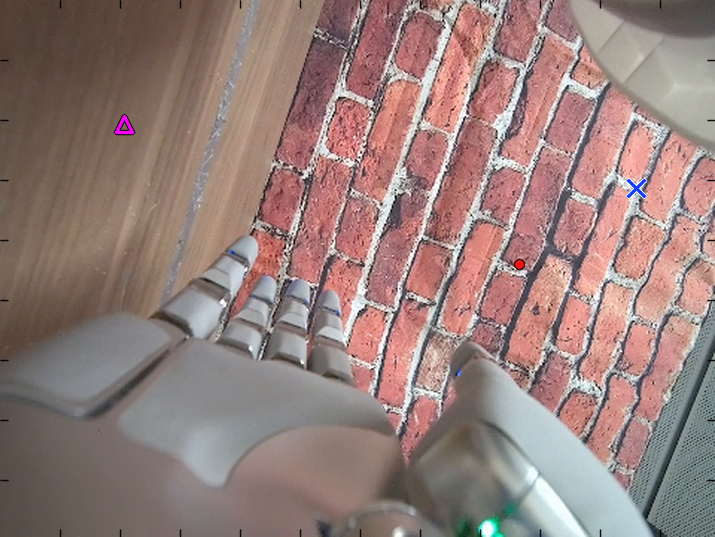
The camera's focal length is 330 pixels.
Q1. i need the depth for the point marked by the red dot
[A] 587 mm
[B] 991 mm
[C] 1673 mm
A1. A

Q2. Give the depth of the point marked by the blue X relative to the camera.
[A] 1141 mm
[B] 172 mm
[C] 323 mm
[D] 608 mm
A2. D

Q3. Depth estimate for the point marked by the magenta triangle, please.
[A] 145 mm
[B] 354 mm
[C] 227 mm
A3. A

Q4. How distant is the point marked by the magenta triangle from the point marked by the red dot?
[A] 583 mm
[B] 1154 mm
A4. A

